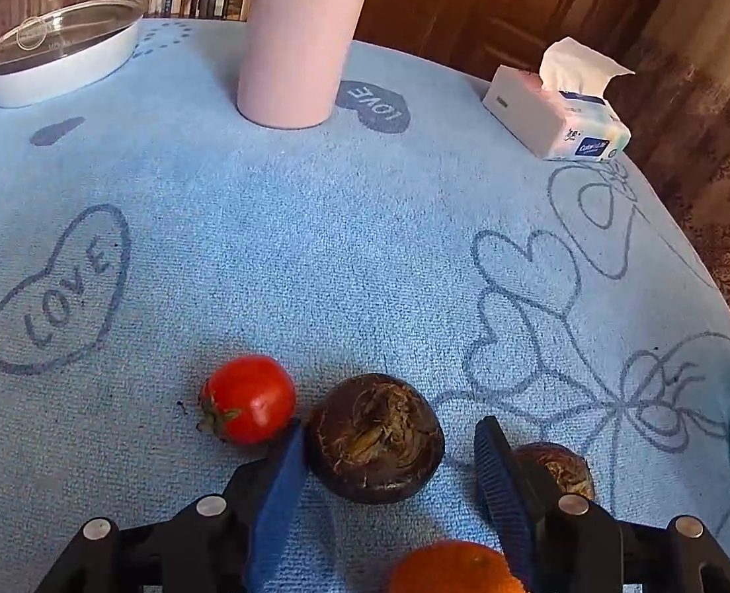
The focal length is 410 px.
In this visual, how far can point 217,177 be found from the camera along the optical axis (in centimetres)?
18.1

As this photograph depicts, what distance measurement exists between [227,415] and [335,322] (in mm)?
60

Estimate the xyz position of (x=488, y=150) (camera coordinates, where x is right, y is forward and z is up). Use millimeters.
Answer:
(87, 271, 107)

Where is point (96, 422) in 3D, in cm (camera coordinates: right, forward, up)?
(-8.6, 10.4, -3.8)

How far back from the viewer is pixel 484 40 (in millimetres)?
958

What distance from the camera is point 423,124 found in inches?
10.56

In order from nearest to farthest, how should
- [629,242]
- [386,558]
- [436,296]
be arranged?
[386,558] → [436,296] → [629,242]

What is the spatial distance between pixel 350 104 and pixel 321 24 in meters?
0.09

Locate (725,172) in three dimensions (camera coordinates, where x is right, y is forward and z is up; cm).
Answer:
(76.0, 58.3, 28.7)

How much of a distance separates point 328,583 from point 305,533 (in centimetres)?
1.7

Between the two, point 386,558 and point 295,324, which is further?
point 295,324

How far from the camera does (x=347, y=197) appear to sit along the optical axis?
7.72 inches

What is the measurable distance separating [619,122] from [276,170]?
32.6cm

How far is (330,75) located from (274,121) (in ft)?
0.14

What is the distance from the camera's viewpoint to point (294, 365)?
0.14 metres

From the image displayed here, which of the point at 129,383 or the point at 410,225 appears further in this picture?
the point at 410,225

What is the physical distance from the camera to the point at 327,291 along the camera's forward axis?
15.8 centimetres

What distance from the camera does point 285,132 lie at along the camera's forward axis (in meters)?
0.22

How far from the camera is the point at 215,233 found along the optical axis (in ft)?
0.53

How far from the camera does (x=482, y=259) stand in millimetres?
194

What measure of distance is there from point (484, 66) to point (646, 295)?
3.433 ft

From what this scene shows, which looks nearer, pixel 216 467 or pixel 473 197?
pixel 216 467

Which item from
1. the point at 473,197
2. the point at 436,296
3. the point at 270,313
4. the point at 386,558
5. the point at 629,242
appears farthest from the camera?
the point at 629,242
